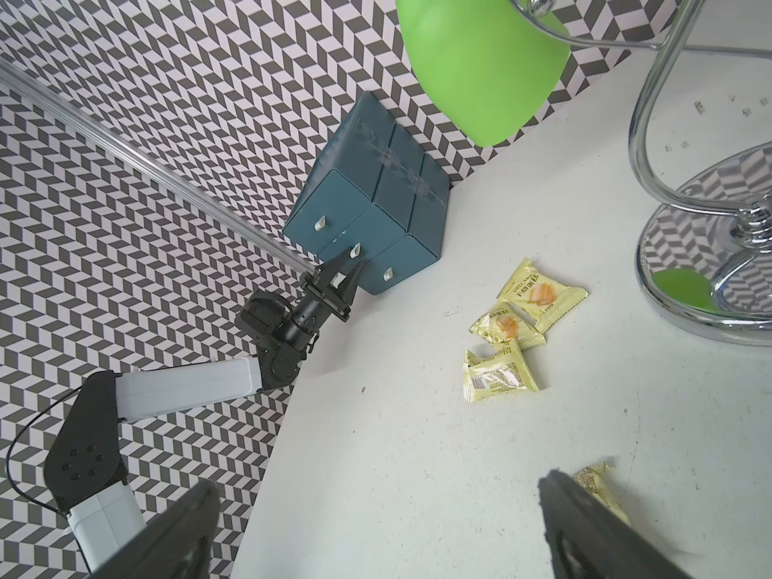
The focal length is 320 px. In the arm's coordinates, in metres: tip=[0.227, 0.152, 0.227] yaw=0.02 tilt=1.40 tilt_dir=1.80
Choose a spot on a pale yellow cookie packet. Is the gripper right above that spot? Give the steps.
Pale yellow cookie packet: pixel (546, 298)
Where the gripper would land: below the picture
Gap right in the picture ≈ 0.034 m
Gap up in the picture ≈ 0.207 m
Picture right, in the arm's axes = (cos(yaw), sin(yaw)) = (cos(0.02), sin(0.02)) = (1.000, 0.020)
Picture up, in the arm's axes = (-sin(yaw), cos(yaw)) = (-0.020, 1.000)
Move = gap right * picture right + gap up * picture up = 0.034 * (1.000, 0.020) + 0.207 * (-0.020, 1.000) = (0.030, 0.208) m
Target = tip + move = (0.227, 0.152) + (0.030, 0.208) = (0.257, 0.360) m
Length of the move = sqrt(0.030^2 + 0.208^2) = 0.210 m
Lined up (within 0.02 m)? 0.210 >= 0.02, so no
